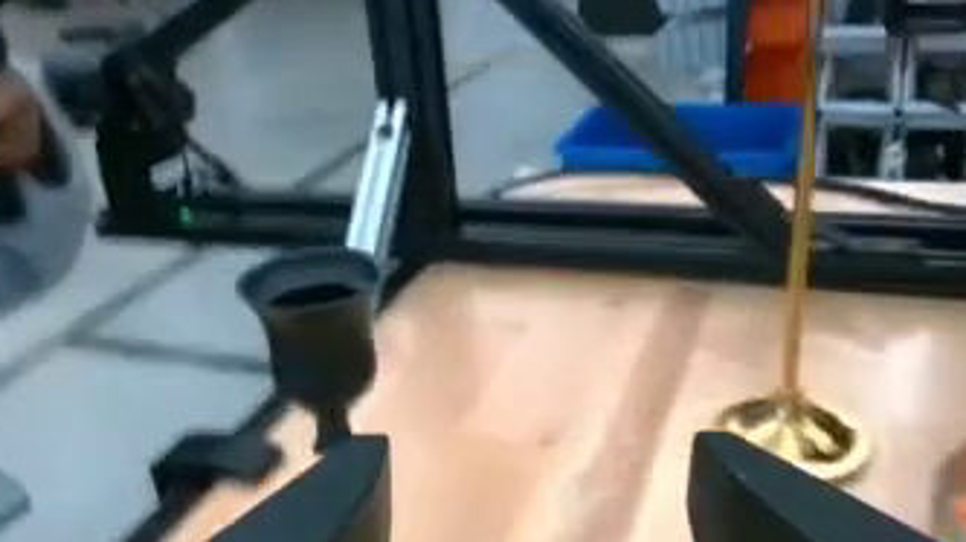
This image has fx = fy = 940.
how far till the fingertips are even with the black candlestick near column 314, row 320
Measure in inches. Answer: Roughly 3.5 inches.
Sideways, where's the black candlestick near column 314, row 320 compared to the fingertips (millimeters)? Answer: 38 millimeters left, more or less.
